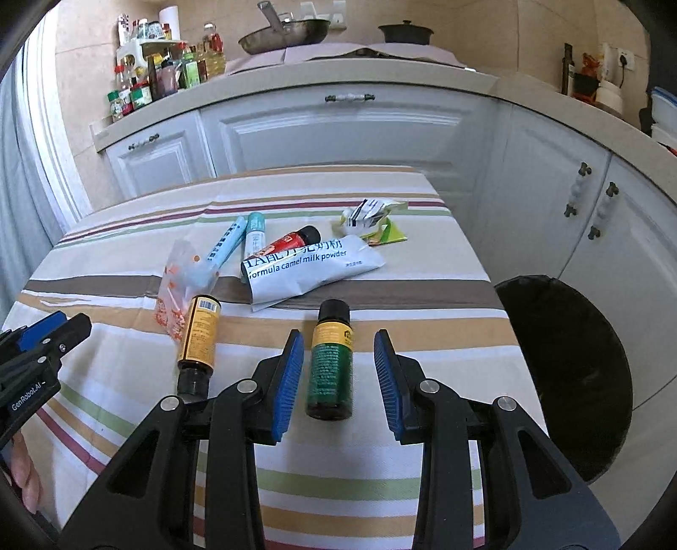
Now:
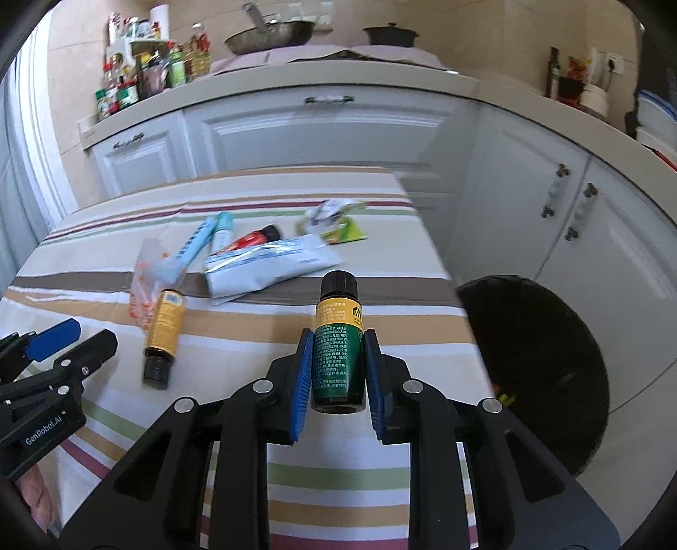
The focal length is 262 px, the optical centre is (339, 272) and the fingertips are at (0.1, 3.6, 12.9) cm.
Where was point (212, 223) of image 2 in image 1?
[242, 224]
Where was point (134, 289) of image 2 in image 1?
[162, 294]
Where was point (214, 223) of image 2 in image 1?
[245, 224]
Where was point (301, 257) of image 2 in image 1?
[346, 260]
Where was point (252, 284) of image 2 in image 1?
[295, 288]
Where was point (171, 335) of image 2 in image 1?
[207, 345]
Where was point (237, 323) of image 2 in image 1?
[279, 330]
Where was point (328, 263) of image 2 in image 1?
[373, 265]
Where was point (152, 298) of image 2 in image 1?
[183, 304]
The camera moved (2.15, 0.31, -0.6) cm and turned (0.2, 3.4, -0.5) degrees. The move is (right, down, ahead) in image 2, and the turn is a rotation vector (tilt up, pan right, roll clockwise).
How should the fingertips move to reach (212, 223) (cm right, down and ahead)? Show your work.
In image 1: (242, 224)
Lens distortion: too large to triangulate
Depth ≈ 24.2 cm
Right of the camera ≈ -13.1 cm
Down from the camera ≈ -5.1 cm
From the fingertips = (right, down, depth) − fingertips = (-13.1, -5.1, 24.2) − (0.1, 3.6, 12.9) = (-13.2, -8.7, 11.3) cm
Between the fingers? no
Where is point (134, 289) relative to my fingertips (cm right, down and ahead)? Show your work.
In image 1: (162, 294)
Lens distortion: too large to triangulate
Depth ≈ 15.6 cm
Right of the camera ≈ -15.9 cm
Down from the camera ≈ 1.3 cm
From the fingertips = (right, down, depth) − fingertips = (-15.9, 1.3, 15.6) − (0.1, 3.6, 12.9) = (-16.0, -2.3, 2.7) cm
Between the fingers? no
